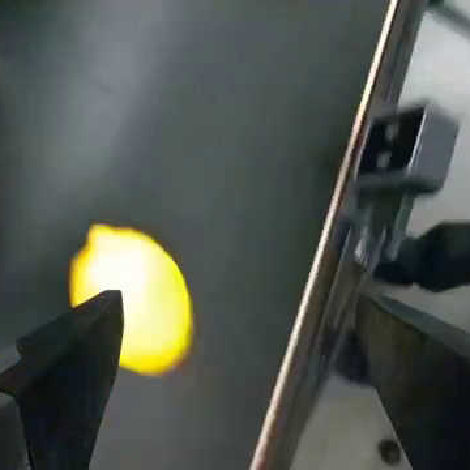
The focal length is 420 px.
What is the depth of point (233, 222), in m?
0.249
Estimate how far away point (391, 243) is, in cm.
23.7
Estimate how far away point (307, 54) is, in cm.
26.6
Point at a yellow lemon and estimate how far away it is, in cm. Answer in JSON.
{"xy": [120, 261], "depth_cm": 18.9}
